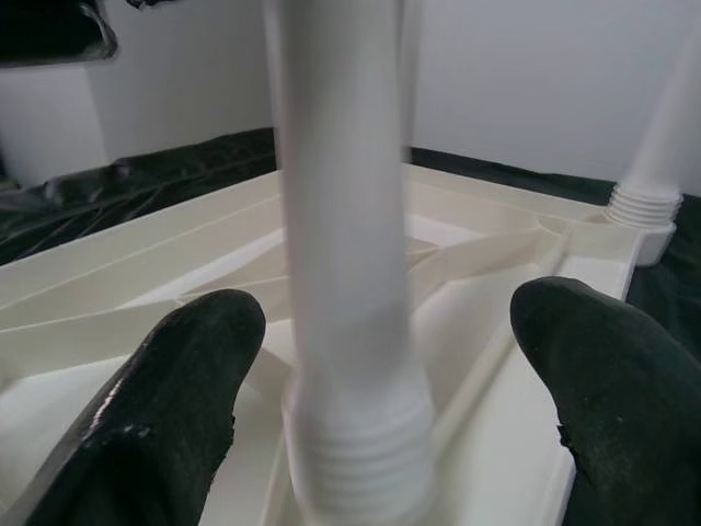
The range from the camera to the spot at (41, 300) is 0.250 m.
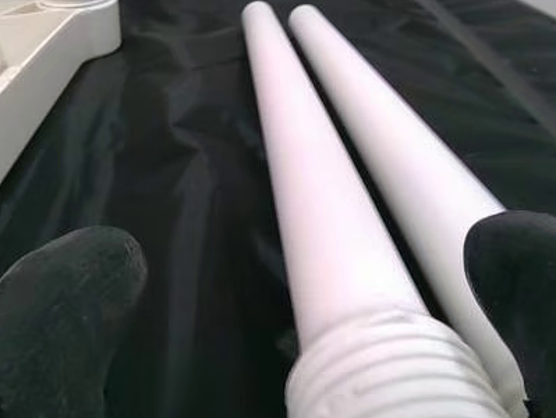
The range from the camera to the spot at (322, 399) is 0.106 m.
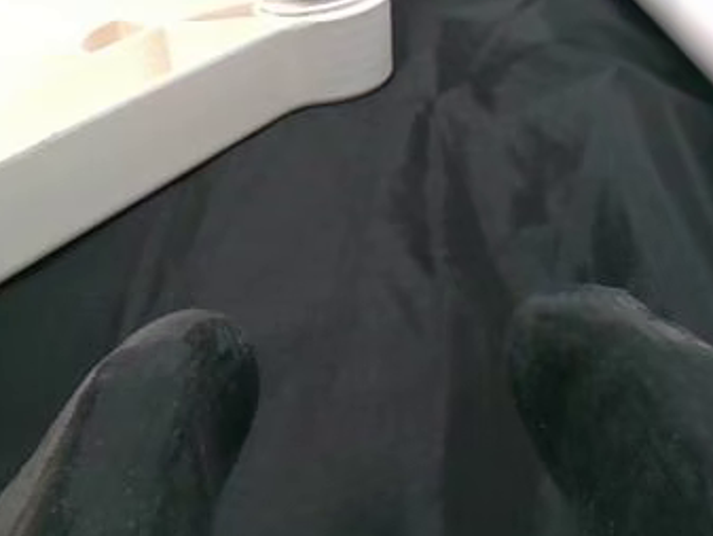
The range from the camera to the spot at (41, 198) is 0.231 m.
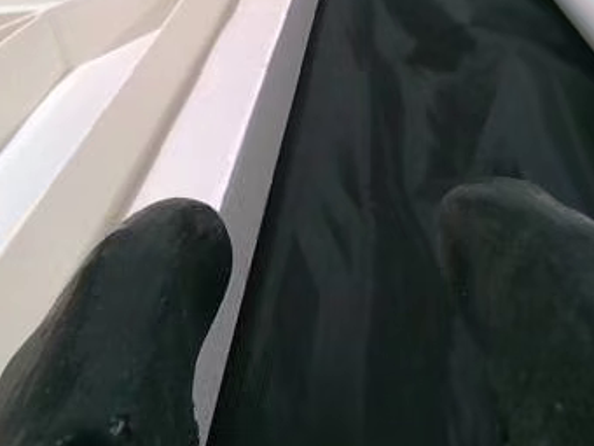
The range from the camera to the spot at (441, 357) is 0.159 m.
